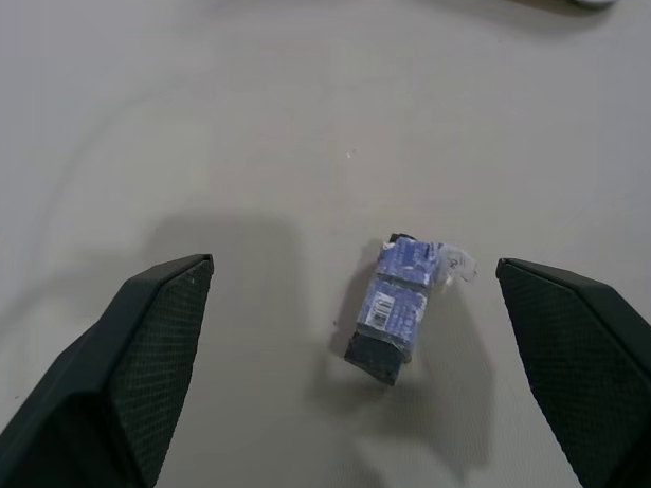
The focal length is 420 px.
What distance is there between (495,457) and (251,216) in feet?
0.321

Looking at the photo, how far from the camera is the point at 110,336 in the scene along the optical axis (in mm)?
63

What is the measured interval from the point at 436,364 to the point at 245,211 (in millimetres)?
76

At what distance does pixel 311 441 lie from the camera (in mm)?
108

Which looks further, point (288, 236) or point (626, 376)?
point (288, 236)

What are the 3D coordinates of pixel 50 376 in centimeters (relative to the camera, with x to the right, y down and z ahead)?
(-3.9, 1.9, 5.9)

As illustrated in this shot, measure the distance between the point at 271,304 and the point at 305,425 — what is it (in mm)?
35

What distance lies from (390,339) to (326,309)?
0.082ft

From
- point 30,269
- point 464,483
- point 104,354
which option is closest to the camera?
point 104,354

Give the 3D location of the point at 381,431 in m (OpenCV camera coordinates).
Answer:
(0.015, 0.049, 0.110)

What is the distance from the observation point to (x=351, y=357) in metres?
0.108

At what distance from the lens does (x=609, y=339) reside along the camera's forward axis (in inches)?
2.53

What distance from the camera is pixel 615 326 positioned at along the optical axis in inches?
2.57

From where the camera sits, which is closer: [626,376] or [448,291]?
[626,376]

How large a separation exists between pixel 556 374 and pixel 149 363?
7.3 centimetres

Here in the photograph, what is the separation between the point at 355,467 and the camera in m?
0.106

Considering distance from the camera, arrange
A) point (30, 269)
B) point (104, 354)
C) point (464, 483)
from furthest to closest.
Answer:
point (30, 269), point (464, 483), point (104, 354)

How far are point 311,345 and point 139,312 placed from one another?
2.44 inches

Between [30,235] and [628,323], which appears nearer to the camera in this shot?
[628,323]

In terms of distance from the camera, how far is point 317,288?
0.128 m

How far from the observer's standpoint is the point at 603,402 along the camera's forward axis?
0.065m

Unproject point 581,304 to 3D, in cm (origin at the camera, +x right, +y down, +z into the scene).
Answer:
(4.4, 1.0, 7.1)

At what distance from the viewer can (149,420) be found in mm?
67
